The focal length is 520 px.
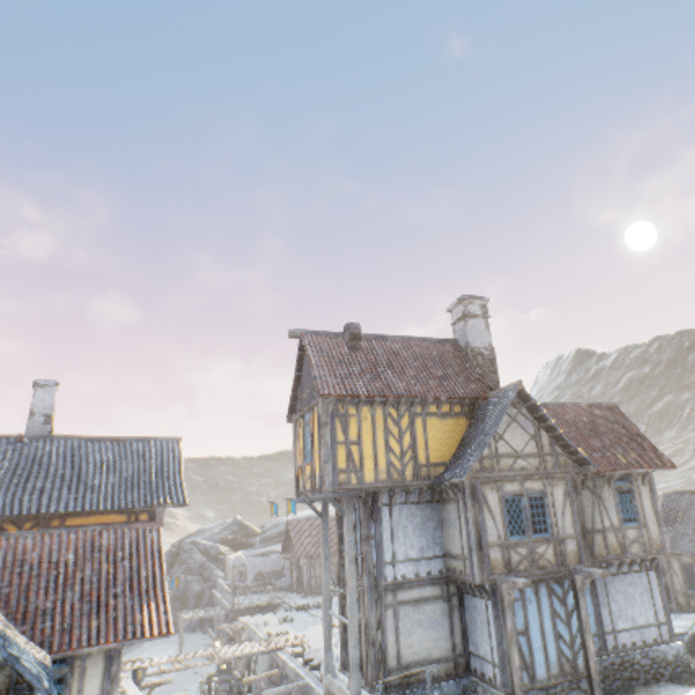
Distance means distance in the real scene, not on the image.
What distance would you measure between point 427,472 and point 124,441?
13.6 metres

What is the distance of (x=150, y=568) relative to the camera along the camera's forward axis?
17034 millimetres

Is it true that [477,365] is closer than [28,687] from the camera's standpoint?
No

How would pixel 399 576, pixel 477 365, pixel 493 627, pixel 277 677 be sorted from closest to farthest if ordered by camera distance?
1. pixel 493 627
2. pixel 399 576
3. pixel 477 365
4. pixel 277 677

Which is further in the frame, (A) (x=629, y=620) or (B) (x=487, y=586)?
(A) (x=629, y=620)

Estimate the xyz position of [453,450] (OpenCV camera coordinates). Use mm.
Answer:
(3893, 3747, 18579)

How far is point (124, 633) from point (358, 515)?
25.5ft

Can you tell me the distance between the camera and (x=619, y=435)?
67.8ft

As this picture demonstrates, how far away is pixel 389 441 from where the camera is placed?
17.9 metres

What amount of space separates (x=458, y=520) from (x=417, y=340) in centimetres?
758

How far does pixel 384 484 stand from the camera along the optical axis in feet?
56.8

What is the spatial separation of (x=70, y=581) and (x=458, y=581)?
11.6m

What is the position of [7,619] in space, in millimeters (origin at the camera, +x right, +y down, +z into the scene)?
(-8675, 7050, 14447)

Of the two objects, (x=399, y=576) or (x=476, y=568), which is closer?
(x=476, y=568)

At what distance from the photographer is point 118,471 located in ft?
72.9

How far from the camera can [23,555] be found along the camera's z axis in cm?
1612

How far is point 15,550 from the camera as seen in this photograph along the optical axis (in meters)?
16.2

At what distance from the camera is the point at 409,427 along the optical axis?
720 inches

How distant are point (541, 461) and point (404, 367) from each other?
594 cm

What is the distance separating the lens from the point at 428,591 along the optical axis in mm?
17369

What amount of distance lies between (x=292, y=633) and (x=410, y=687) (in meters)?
15.5

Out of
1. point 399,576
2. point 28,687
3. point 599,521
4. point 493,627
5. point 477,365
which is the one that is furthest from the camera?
point 477,365

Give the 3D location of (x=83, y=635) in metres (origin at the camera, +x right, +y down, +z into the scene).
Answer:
(-6.92, 7.71, 14.76)
